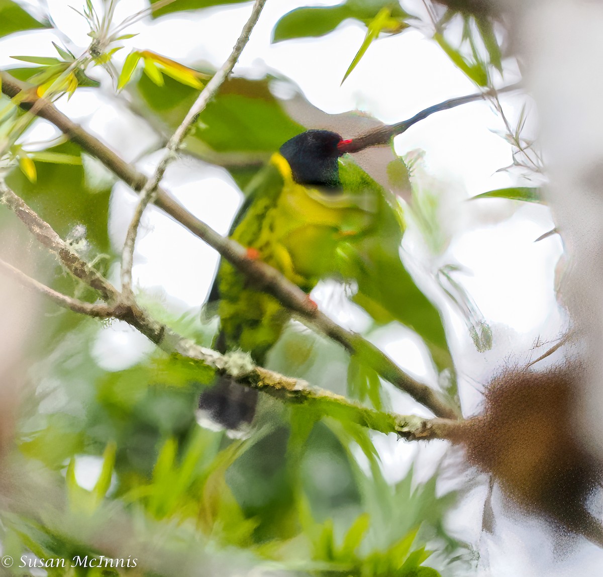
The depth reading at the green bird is 435 millimetres.
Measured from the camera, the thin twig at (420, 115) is 427 millimetres away.
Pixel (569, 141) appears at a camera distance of 420 millimetres.
